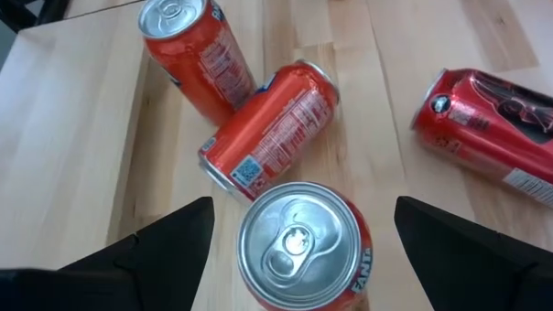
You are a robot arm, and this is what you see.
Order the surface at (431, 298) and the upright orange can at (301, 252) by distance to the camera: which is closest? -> Should be the surface at (431, 298).
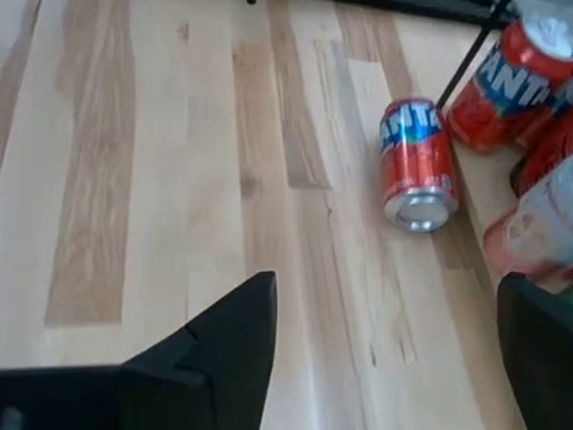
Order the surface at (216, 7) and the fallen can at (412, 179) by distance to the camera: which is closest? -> Should be the fallen can at (412, 179).
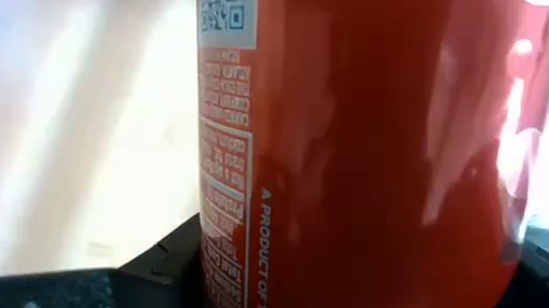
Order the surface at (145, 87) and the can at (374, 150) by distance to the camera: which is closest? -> Should be the can at (374, 150).
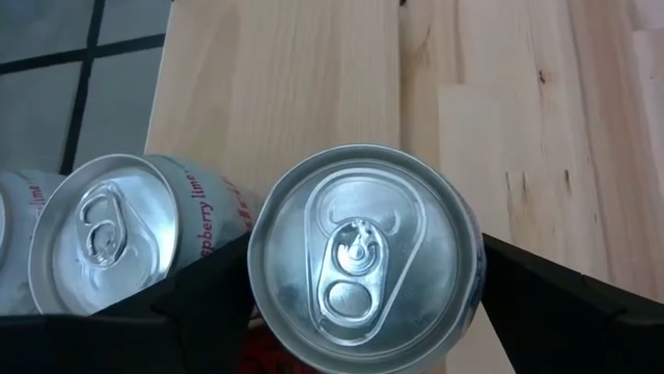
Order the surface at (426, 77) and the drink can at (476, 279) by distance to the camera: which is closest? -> Should be the drink can at (476, 279).
